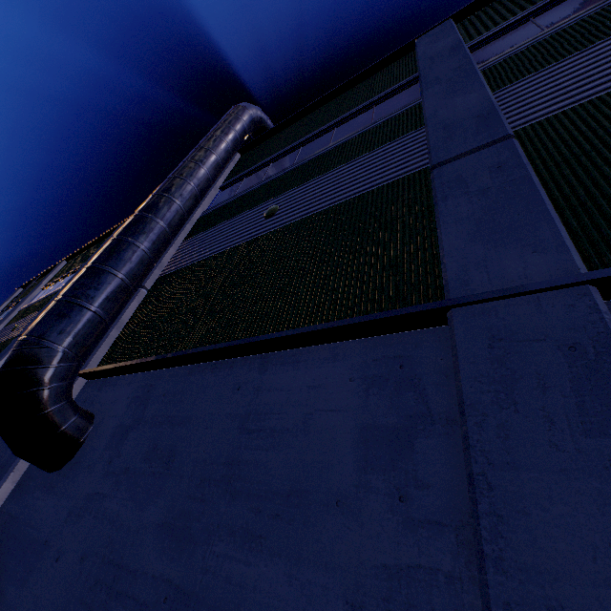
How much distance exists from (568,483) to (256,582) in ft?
7.25

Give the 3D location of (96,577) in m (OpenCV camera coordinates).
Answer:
(-2.12, 2.76, 3.10)

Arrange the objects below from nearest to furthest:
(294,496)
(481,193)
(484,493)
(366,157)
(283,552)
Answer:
(484,493)
(283,552)
(294,496)
(481,193)
(366,157)

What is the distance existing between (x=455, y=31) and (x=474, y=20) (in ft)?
3.35

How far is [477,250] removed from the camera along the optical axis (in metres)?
2.89

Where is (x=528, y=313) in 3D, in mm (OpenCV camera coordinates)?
(1663, 61, 2279)

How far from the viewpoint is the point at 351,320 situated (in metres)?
3.11

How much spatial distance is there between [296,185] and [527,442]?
6.54 meters

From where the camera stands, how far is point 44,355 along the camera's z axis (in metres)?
4.69

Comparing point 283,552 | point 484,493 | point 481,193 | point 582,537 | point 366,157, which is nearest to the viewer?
point 582,537

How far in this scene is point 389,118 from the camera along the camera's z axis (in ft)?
21.8

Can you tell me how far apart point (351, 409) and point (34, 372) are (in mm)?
4796

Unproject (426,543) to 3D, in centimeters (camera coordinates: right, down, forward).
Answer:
(76, 151, 193)

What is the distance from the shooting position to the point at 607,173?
2930 millimetres

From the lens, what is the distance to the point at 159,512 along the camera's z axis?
3.20 meters

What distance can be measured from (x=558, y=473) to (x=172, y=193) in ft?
26.9

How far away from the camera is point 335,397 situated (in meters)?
2.95

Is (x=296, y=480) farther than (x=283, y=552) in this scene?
Yes

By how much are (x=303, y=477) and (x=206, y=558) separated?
108cm

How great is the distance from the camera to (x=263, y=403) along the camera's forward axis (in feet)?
11.1

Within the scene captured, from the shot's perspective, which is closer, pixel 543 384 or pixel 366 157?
pixel 543 384

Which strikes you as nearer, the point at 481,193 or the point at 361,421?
the point at 361,421

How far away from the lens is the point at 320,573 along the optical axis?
6.98ft
